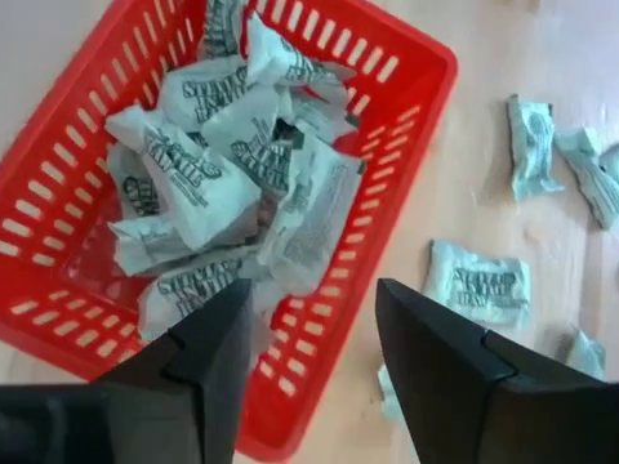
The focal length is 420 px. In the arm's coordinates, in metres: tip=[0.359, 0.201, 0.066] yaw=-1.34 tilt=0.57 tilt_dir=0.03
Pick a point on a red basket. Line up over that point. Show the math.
Red basket: pixel (3, 245)
Where the gripper would land: (296, 306)
Offset right in the picture ~ -0.094 m
Offset up in the picture ~ 0.018 m
Picture right, in the arm's axes = (cos(yaw), sin(yaw)) = (cos(-1.34), sin(-1.34)) = (0.229, -0.973)
Picture up, in the arm's axes = (-sin(yaw), cos(yaw)) = (0.973, 0.229)
Move = offset right * picture right + offset up * picture up = -0.094 * (0.229, -0.973) + 0.018 * (0.973, 0.229) = (-0.004, 0.096) m
New position = tip + move = (0.359, 0.201) + (-0.004, 0.096) = (0.355, 0.297) m
Distance to move = sqrt((-0.004)**2 + 0.096**2) = 0.096 m
Lined up to begin with (within 0.02 m)? 0.096 >= 0.02, so no
